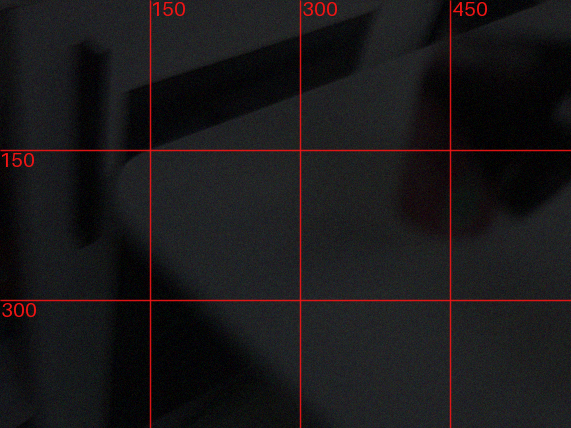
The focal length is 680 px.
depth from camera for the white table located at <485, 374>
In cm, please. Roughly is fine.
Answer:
Roughly 39 cm.
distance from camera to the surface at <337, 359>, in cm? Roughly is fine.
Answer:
Roughly 38 cm.
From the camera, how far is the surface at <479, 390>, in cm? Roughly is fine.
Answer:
Roughly 38 cm.
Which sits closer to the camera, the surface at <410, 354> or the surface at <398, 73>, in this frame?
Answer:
The surface at <410, 354>.
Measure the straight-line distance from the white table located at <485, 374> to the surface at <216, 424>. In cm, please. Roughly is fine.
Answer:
Roughly 45 cm.
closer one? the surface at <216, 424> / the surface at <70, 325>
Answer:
The surface at <70, 325>.
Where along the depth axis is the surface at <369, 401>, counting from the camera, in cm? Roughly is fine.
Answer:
Roughly 36 cm.
